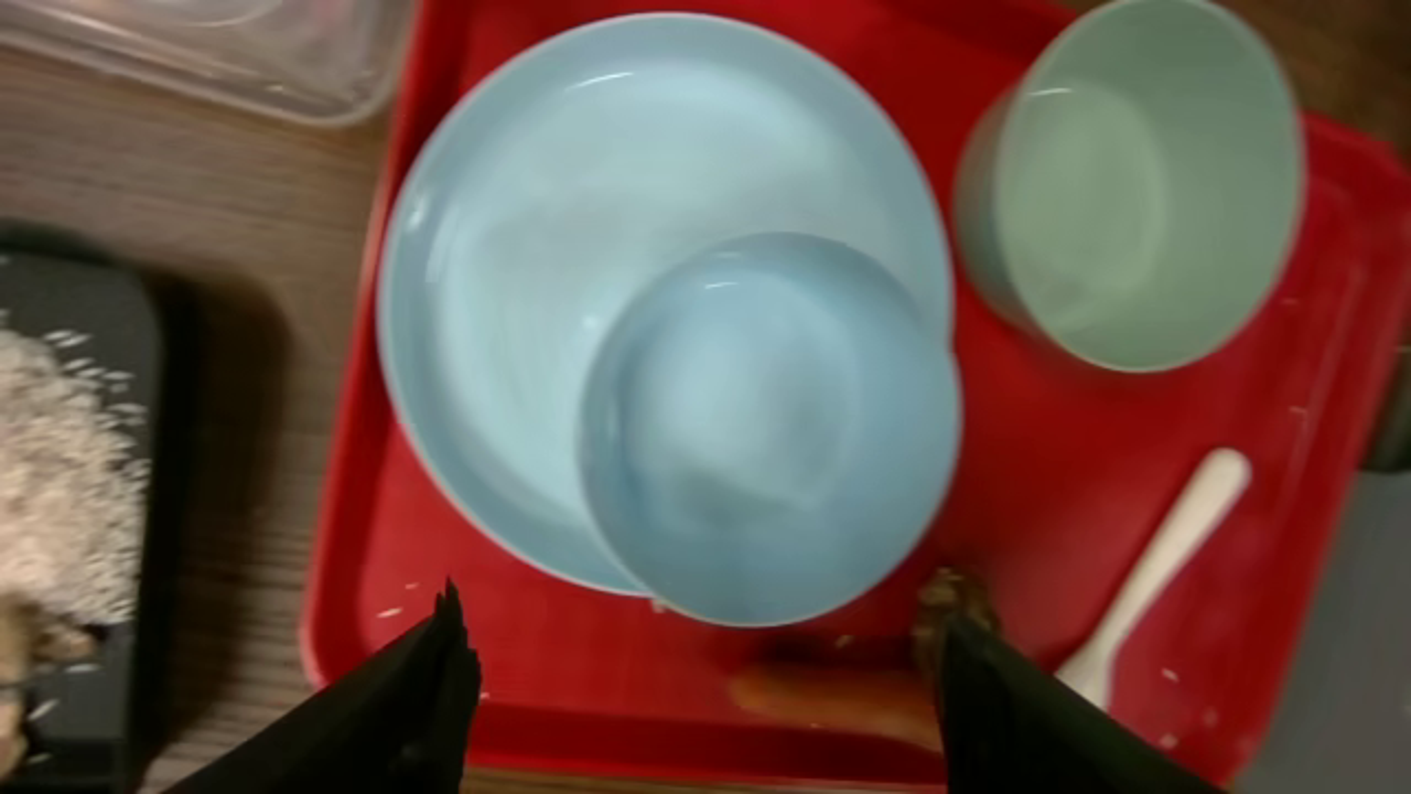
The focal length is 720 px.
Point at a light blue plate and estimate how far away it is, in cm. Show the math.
Position in the image: (669, 135)
Edges: (418, 449), (864, 92)
Size in the image = √((864 − 418)² + (449 − 92)²) = 571 px
Real size ≈ 18.2 cm
Distance = focal length × real size / size in the image = 720 × 18.2 / 571 = 22.9 cm
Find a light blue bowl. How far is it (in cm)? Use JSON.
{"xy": [772, 417], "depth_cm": 26.1}
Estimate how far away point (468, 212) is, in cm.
22.4
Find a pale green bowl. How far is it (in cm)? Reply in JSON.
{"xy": [1129, 184], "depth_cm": 28.4}
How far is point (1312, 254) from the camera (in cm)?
31.2
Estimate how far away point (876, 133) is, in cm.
23.9
